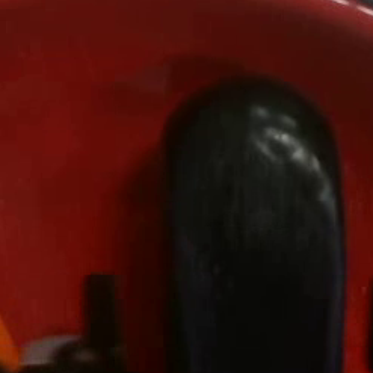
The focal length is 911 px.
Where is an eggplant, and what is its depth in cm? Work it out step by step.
Position in the image: (255, 169)
Opposite edges: (171, 268), (345, 268)
Size in pixels = 345 - 171 = 174 px
True size ~ 3.5 cm
Depth = focal length * true size / size in pixels = 911 * 3.5 / 174 = 18.3 cm
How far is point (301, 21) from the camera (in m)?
0.202
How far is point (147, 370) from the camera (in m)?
0.224
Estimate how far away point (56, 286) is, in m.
0.229
